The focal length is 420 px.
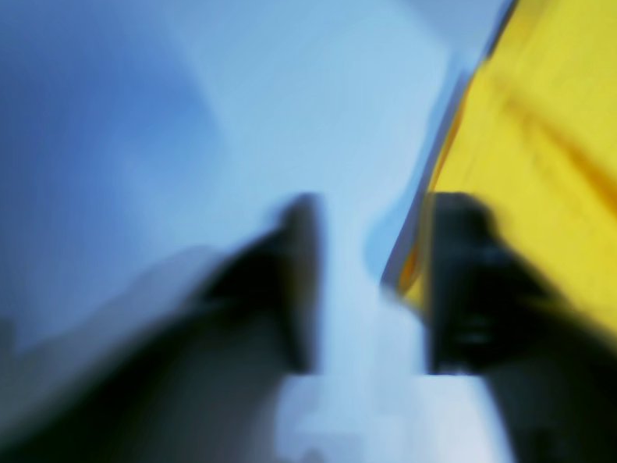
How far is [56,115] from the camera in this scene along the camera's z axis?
0.180 meters

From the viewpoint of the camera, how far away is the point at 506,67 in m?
0.212

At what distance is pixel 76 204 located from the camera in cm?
17.2

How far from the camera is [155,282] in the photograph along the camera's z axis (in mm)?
168

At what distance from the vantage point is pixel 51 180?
0.569 ft

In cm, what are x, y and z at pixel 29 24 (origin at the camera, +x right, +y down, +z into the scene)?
(-10.8, -8.1, 18.9)

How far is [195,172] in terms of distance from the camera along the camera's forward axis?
0.590 feet

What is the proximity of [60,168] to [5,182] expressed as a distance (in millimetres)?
18

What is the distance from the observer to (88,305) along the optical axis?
6.46 inches

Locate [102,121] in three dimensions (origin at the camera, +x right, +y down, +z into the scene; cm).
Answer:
(-7.8, -4.2, 18.2)

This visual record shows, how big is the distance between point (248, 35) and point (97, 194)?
0.094m

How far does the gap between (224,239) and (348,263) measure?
0.164 ft

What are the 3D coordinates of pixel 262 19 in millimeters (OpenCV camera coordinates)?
(-20, -97, 204)

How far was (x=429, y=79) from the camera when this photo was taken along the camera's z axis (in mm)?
205

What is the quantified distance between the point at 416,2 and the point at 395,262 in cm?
13.8

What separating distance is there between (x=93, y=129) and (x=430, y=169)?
139 mm

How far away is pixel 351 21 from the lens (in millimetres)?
210
